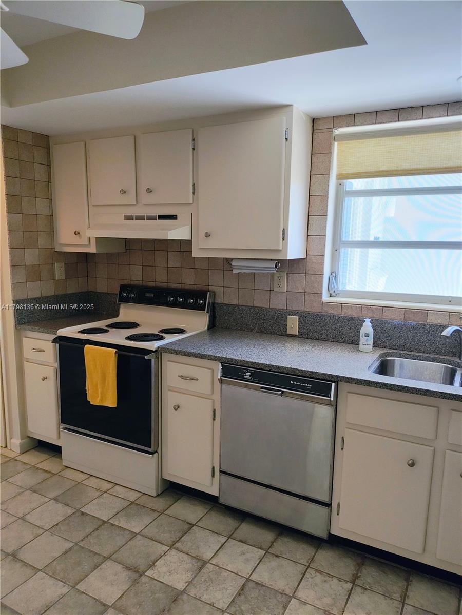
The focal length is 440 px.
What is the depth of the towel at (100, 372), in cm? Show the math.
Opposite edges: (100, 346), (100, 406)
Real size ≈ 34.4 cm
Apparent size = 406 - 346 = 60 px
Depth = focal length * real size / apparent size = 440 * 34.4 / 60 = 252.3 cm
